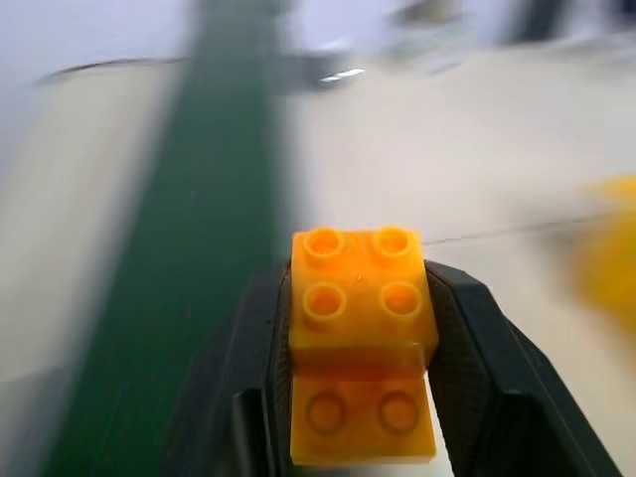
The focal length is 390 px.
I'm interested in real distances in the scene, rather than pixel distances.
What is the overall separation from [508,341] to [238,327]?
0.045 metres

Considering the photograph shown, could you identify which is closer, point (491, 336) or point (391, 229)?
point (491, 336)

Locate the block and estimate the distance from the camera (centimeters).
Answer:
(362, 328), 7.9 centimeters

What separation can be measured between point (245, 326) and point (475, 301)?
1.64 inches

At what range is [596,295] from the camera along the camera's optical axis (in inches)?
9.05

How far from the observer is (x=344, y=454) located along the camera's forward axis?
3.13 inches

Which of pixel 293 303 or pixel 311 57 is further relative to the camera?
pixel 311 57

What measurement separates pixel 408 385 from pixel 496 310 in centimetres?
2.6

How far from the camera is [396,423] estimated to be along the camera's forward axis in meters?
0.080

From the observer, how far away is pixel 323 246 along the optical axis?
0.308 ft

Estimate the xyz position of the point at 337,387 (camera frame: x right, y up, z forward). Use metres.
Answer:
(0.004, -0.031, 0.084)

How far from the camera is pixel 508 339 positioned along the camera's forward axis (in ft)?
0.211

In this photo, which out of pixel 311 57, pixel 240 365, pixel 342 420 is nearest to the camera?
pixel 240 365

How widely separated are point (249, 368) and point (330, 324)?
0.078 feet

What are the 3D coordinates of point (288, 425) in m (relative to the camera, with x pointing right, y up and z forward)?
(-0.006, -0.036, 0.076)

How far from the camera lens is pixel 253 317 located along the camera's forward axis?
2.74 inches

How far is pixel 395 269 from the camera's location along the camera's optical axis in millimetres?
88

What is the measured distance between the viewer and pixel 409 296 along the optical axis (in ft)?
0.271
